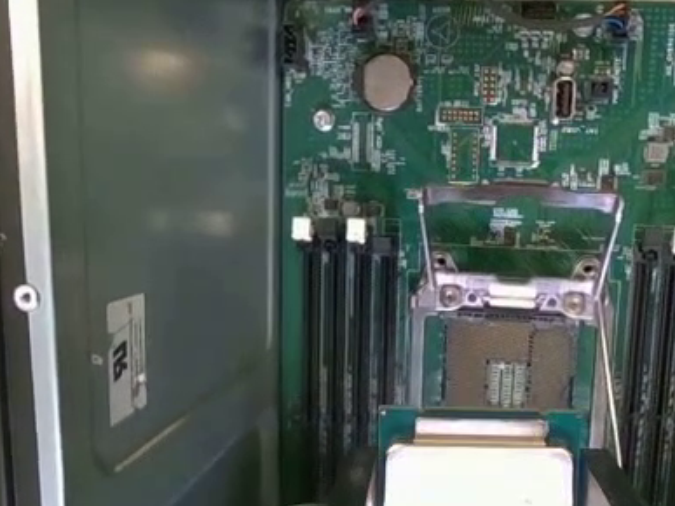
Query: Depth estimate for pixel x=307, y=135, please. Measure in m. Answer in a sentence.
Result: From the lens, pixel x=307, y=135 is about 0.27 metres away.
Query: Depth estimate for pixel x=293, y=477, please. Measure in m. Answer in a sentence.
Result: From the viewpoint of this photo, pixel x=293, y=477 is 0.29 metres away.
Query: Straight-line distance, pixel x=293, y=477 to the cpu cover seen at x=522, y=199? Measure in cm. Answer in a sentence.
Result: Pixel x=293, y=477 and the cpu cover seen at x=522, y=199 are 15 centimetres apart.
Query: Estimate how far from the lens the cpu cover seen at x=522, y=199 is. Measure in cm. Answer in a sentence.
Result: The distance from the camera to the cpu cover seen at x=522, y=199 is 25 centimetres.
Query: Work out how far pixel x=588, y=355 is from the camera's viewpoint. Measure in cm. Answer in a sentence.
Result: Looking through the camera, pixel x=588, y=355 is about 25 centimetres away.
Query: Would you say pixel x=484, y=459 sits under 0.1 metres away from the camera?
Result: no
